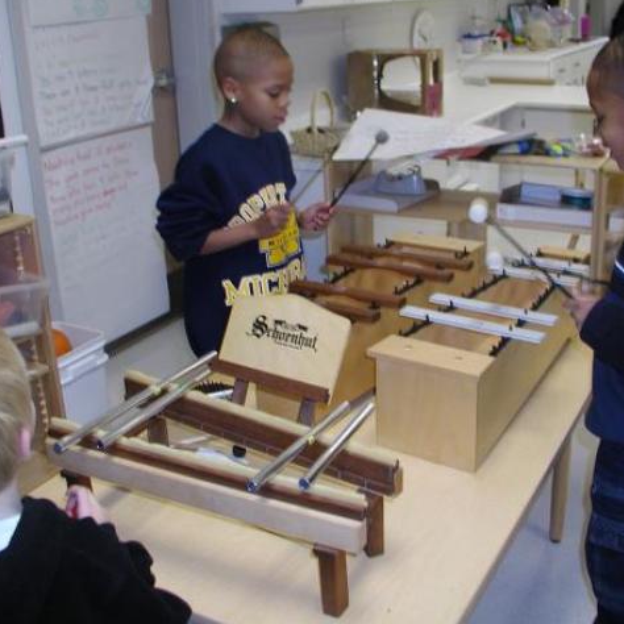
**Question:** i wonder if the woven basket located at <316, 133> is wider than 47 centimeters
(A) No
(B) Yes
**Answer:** A

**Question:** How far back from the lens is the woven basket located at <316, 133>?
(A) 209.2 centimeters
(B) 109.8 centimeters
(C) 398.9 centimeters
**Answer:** C

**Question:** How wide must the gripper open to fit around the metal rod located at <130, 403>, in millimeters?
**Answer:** 17 millimeters

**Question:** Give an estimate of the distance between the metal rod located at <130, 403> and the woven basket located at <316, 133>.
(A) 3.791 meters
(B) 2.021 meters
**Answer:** B

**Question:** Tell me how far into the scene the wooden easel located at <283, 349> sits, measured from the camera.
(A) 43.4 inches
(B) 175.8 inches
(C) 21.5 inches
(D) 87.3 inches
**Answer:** D

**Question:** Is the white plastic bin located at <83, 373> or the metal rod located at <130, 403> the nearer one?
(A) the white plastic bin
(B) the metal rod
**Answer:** B

